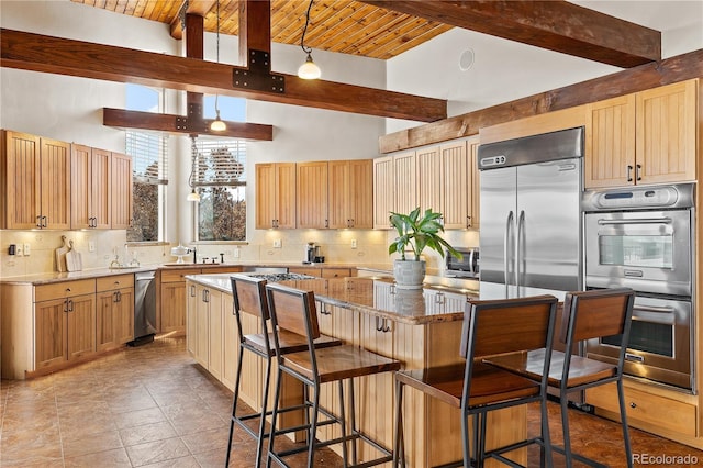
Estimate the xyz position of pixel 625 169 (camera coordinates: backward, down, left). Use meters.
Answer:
(-3.51, -0.44, -1.87)

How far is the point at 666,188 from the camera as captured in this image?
3275 millimetres

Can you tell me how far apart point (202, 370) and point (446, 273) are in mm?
2733

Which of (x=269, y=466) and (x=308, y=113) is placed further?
(x=308, y=113)

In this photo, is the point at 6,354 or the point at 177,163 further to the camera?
the point at 177,163

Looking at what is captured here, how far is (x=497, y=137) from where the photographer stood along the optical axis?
177 inches

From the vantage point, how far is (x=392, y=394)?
2594mm

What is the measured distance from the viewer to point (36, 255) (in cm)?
542

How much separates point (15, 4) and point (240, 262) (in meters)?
3.87

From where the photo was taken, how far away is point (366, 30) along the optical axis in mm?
6402

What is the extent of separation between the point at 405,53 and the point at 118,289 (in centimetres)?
467

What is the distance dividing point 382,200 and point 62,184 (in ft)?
12.0

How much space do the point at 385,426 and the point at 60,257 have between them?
15.0ft

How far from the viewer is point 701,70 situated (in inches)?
137

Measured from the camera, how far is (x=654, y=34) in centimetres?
382

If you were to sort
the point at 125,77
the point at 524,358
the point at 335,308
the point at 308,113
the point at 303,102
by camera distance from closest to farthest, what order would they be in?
the point at 524,358
the point at 335,308
the point at 125,77
the point at 303,102
the point at 308,113

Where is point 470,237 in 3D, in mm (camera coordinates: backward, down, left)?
(-5613, 42, -1297)

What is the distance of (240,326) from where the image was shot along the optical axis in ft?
9.51

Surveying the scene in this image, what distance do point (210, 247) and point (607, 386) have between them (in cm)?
544

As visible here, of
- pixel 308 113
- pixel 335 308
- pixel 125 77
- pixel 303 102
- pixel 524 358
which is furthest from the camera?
pixel 308 113

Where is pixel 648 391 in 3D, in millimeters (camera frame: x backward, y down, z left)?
(-3385, 1034, -1950)

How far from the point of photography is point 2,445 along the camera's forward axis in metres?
3.27

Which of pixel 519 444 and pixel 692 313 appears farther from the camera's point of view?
pixel 692 313
